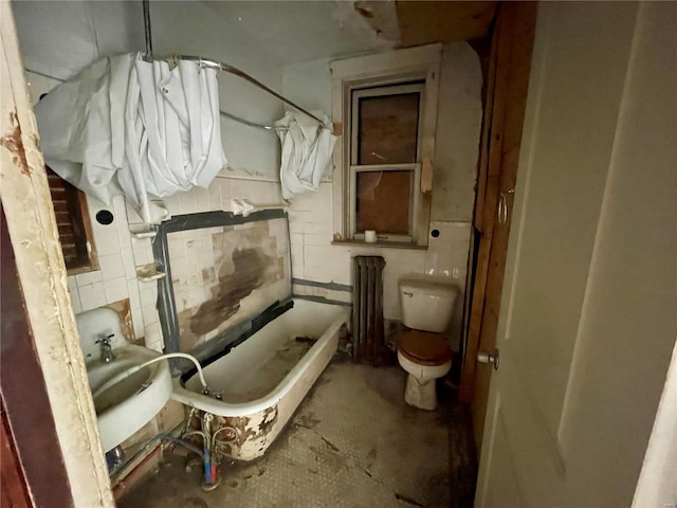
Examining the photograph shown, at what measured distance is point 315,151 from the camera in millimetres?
2199

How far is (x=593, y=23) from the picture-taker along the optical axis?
48 centimetres

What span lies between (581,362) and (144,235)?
1669 mm

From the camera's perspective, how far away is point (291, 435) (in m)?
1.72

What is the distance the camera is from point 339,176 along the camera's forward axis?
2430 millimetres

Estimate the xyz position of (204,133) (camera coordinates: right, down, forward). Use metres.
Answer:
(-0.57, -0.52, 1.22)

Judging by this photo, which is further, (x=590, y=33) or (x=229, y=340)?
(x=229, y=340)

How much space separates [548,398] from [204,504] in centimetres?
162

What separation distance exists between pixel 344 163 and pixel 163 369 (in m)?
1.92

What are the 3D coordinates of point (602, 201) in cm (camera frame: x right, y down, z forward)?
(41, -8, 44)

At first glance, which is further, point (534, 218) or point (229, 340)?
point (229, 340)

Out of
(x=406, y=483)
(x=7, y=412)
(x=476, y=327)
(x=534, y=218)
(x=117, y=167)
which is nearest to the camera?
(x=7, y=412)

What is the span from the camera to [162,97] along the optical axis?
1135 mm

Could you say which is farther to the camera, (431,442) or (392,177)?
(392,177)

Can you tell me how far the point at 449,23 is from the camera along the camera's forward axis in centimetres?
165

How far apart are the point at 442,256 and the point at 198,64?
194 cm

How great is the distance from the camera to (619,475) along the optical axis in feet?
1.20

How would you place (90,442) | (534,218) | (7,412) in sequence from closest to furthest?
(7,412) → (90,442) → (534,218)

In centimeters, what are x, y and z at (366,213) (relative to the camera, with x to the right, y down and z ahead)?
(25, -36, 254)

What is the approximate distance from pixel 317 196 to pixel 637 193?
7.44ft

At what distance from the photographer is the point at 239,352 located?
2025 millimetres

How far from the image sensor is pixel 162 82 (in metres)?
1.12

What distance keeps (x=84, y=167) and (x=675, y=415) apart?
1.60 metres
